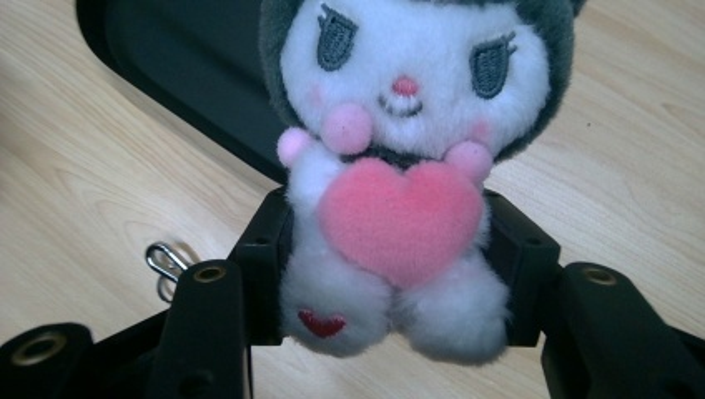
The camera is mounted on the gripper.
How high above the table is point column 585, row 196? around 0.0 in
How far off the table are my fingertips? around 5.7 in
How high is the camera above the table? around 10.1 in
